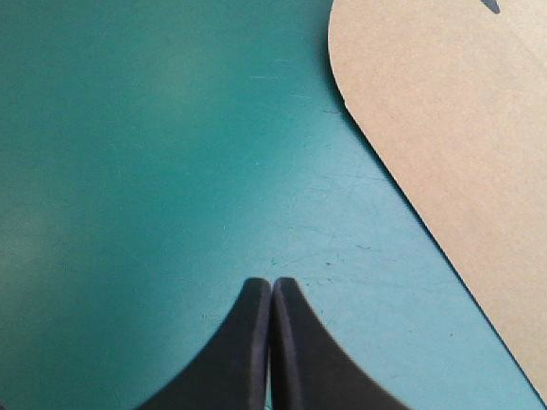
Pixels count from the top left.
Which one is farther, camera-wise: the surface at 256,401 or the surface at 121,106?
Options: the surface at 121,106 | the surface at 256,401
the surface at 121,106
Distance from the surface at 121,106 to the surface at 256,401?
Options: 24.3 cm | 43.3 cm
24.3 cm
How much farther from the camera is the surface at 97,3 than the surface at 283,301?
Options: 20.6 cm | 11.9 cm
20.6 cm
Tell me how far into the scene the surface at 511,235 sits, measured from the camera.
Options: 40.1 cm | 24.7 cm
24.7 cm
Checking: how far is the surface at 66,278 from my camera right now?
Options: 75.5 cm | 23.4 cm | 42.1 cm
23.4 cm
